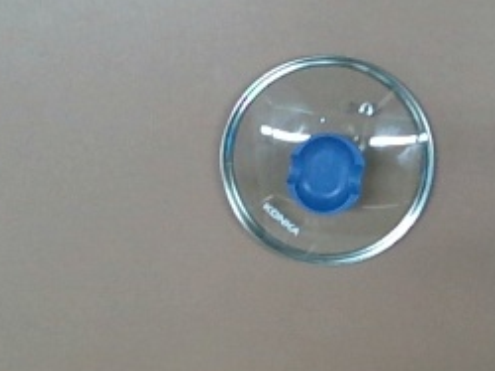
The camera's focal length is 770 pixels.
The estimated width of the blue knob is 53 mm.
